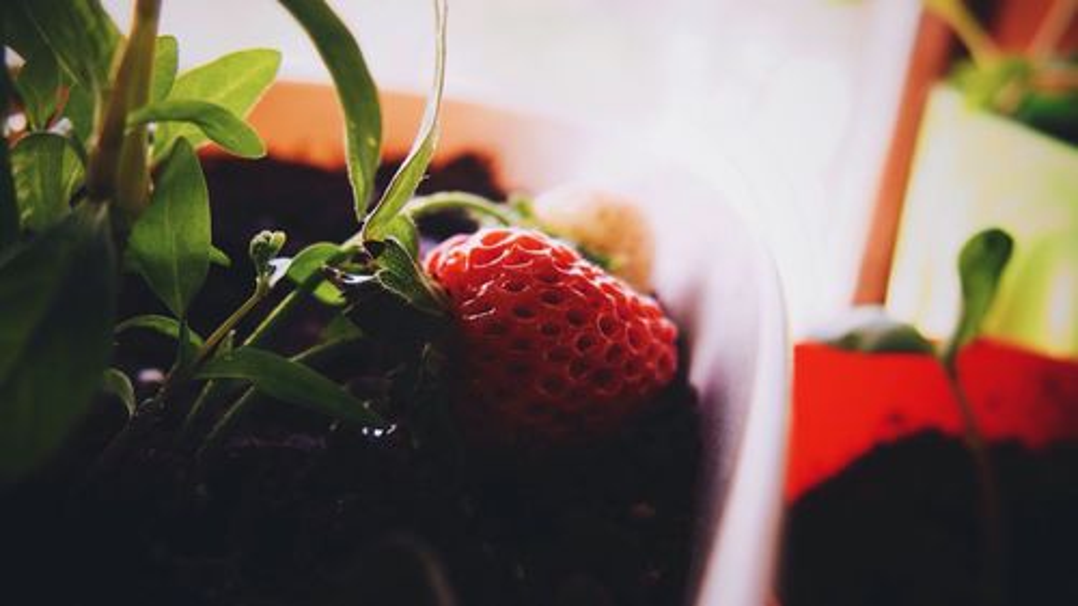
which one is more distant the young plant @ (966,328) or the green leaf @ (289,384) young plant
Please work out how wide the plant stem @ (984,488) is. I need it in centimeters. 0.3
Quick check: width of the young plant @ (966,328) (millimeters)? 19
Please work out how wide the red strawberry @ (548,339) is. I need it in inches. 1.2
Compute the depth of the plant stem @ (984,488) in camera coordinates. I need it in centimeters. 20.0
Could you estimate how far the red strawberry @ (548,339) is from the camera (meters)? 0.150
